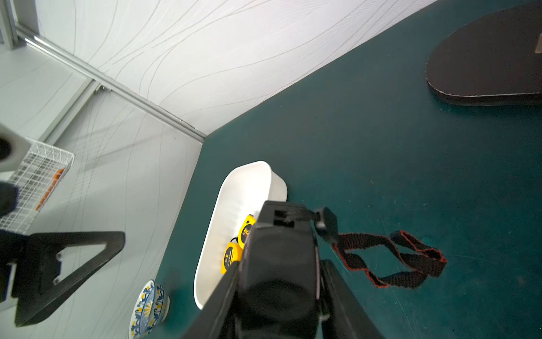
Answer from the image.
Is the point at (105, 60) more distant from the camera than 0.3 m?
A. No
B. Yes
B.
